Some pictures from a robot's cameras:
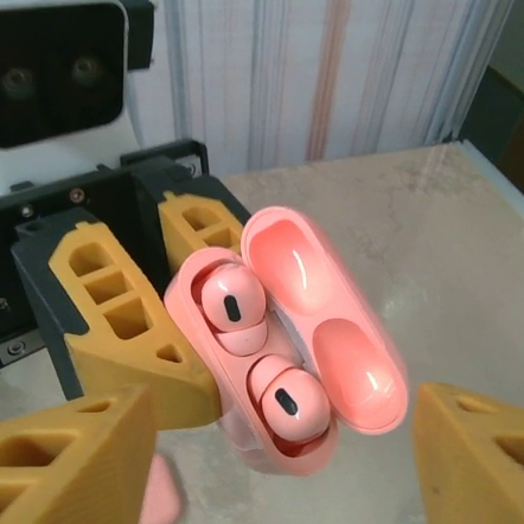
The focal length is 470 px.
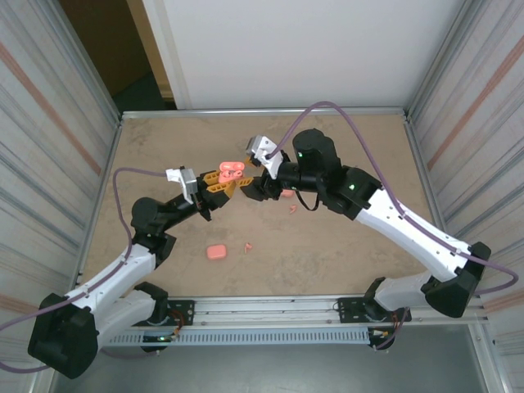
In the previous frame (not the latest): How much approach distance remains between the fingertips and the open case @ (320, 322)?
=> That'd be 2.2 centimetres.
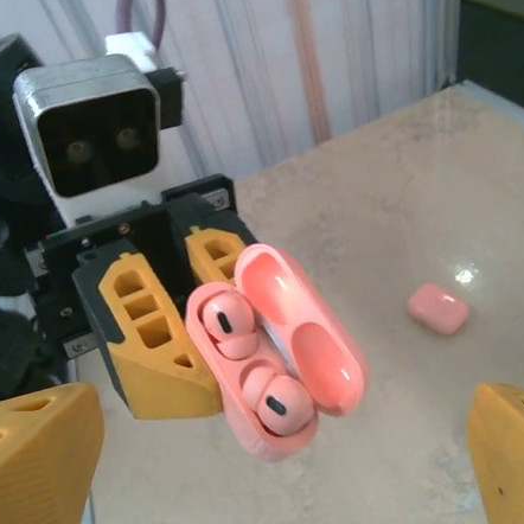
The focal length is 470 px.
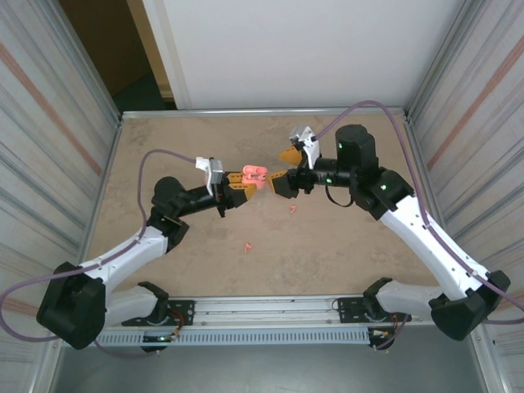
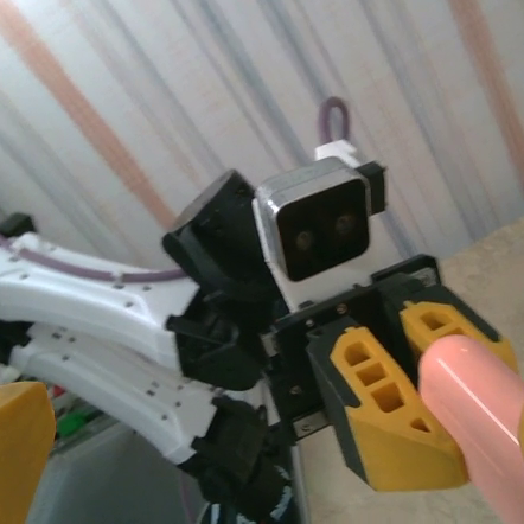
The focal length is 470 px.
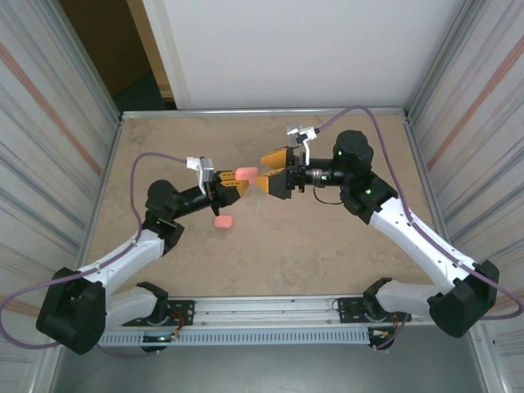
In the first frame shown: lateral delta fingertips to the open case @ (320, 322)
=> 0.8 centimetres to the right, approximately.
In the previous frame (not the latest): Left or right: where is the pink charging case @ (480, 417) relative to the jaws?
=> Pretty sure it's right.
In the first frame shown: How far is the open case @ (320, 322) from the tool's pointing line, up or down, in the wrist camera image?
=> Nudge it 0.4 centimetres up.
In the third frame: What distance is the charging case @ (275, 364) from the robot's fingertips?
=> That's about 5.5 centimetres.
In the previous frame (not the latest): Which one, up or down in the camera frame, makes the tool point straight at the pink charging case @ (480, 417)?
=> Camera frame says down.
